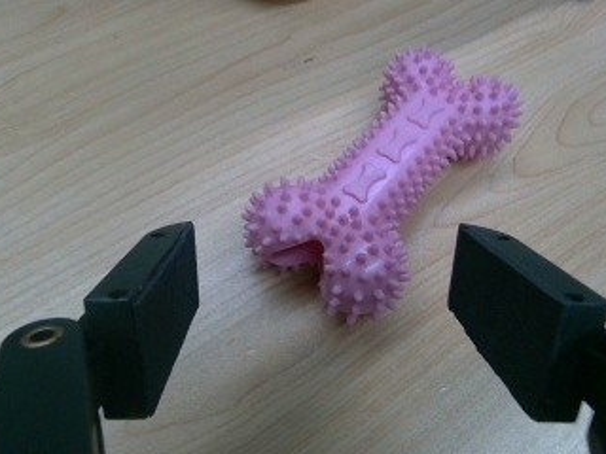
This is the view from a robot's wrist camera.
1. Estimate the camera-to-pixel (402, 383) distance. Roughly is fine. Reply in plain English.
Approximately 13 centimeters.
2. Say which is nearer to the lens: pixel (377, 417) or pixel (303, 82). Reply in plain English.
It looks like pixel (377, 417) is nearer.
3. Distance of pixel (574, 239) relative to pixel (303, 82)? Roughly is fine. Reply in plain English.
They're about 13 centimeters apart.
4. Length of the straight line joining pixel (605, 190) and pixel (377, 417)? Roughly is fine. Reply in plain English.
That's roughly 13 centimeters.
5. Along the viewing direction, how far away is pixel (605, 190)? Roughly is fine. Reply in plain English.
It's roughly 17 centimeters from the lens.
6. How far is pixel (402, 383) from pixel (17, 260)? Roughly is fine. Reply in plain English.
Roughly 15 centimeters.
